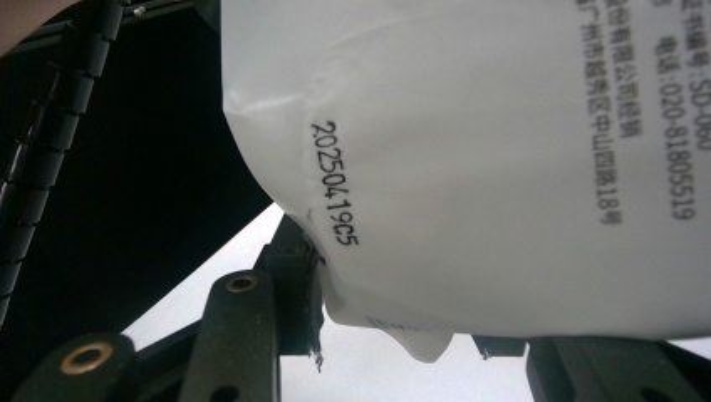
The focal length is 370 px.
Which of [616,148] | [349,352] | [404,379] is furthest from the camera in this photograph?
[349,352]

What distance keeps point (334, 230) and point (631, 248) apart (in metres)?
0.048

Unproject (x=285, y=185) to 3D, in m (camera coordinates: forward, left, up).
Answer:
(0.070, 0.013, 0.003)

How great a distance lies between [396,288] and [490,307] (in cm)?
1.7

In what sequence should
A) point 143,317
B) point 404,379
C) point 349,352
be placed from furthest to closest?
point 143,317, point 349,352, point 404,379

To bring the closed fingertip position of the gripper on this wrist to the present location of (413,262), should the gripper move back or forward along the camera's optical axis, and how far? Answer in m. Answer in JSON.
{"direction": "back", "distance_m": 0.047}

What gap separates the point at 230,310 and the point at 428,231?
0.125 feet

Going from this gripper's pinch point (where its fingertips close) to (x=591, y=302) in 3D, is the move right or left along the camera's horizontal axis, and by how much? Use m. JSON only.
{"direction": "right", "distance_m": 0.030}

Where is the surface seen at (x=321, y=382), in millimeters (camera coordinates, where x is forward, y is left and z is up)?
(233, 22, -117)

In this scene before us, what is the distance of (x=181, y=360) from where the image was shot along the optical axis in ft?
0.215

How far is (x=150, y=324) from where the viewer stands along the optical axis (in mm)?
354

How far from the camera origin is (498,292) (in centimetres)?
6.3

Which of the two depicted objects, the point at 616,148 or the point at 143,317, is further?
the point at 143,317

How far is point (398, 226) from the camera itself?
0.064 metres

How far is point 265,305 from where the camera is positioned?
0.067 meters

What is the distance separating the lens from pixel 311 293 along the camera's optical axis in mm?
78

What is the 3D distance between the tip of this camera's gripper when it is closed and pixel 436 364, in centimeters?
14.3

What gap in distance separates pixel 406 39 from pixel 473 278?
42 millimetres

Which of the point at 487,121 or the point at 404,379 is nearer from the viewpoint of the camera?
the point at 487,121

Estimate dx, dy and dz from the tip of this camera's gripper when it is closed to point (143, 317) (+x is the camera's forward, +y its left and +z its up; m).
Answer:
(0.254, 0.223, -0.112)

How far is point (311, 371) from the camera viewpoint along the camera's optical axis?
24.3 cm

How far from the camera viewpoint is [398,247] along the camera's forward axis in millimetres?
65

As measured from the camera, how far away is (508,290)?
0.062 metres

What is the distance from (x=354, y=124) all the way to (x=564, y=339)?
0.051 meters

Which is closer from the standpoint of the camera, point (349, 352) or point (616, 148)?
point (616, 148)

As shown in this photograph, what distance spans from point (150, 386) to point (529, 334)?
2.60 inches

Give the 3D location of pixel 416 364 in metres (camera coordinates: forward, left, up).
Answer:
(0.220, -0.037, -0.099)
